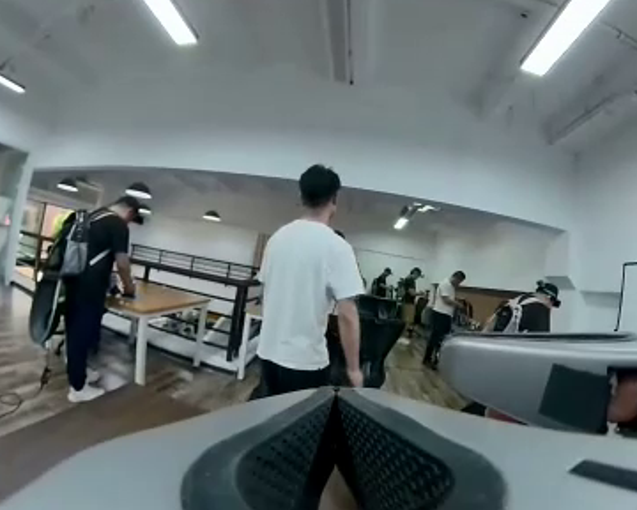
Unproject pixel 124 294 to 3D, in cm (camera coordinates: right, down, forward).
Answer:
(-157.6, 31.9, 190.6)

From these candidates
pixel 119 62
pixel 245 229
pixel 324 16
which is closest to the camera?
pixel 324 16

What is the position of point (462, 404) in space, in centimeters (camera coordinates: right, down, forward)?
(163.2, 172.0, 256.3)

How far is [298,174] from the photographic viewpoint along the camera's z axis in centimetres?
270.5

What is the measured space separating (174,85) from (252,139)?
4.857 ft

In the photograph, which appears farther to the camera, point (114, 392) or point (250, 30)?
point (250, 30)

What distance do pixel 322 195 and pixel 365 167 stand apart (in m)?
1.618

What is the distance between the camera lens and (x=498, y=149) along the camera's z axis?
2462 mm

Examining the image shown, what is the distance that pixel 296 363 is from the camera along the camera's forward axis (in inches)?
44.01

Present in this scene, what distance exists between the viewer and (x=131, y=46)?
2.441 metres

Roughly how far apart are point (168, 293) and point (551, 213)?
4.146 meters

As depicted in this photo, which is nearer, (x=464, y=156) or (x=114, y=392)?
(x=114, y=392)

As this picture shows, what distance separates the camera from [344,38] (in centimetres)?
206.4

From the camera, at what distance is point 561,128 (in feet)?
6.901

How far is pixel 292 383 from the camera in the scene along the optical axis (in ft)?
3.733

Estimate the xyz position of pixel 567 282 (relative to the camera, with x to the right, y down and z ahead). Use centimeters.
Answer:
(271.9, 30.0, 224.4)

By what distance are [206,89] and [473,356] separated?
3768 mm

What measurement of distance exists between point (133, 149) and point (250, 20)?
214.2 centimetres

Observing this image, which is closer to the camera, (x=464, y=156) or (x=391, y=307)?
(x=391, y=307)

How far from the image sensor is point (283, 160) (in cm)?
273.0

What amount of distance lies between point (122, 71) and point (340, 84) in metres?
3.125

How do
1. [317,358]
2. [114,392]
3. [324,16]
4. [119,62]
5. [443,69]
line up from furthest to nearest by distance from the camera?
[119,62]
[443,69]
[324,16]
[317,358]
[114,392]

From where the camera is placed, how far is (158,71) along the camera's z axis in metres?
2.961
